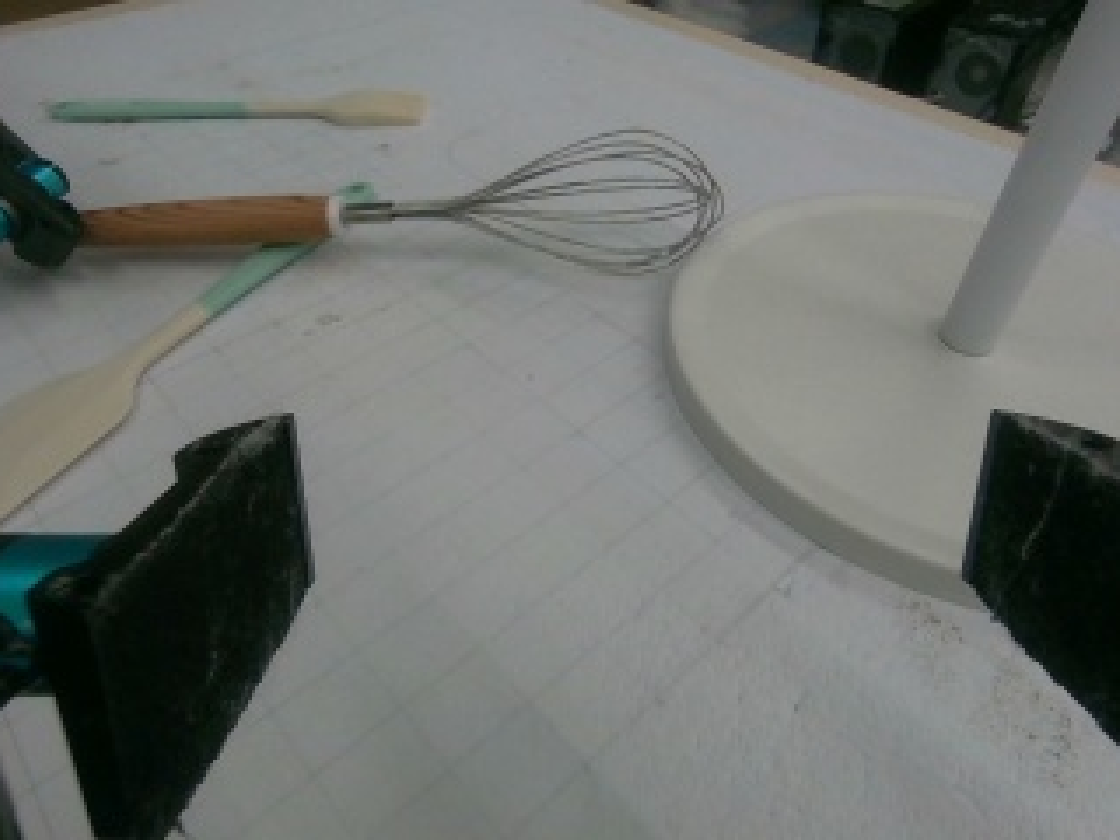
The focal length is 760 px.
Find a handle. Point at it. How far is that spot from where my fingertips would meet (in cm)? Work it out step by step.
Where the fingertips would meet: at (618, 463), depth ≈ 11.2 cm
Handle: at (253, 218), depth ≈ 29.7 cm
Forward = object depth − fingertip depth = 29.7 − 11.2 = 18.5 cm
Right of the fingertips ≈ -12.8 cm
Down from the fingertips ≈ -8.5 cm
Total distance = √(forward² + right² + down²) = √(18.5² + (-12.8)² + (-8.5)²) = 24.0 cm
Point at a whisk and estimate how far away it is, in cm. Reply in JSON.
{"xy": [614, 204], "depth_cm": 35.2}
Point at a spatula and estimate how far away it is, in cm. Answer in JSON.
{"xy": [43, 428], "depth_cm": 24.3}
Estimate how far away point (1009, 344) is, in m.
0.261
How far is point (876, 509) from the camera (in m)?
0.211
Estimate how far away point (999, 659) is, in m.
0.191
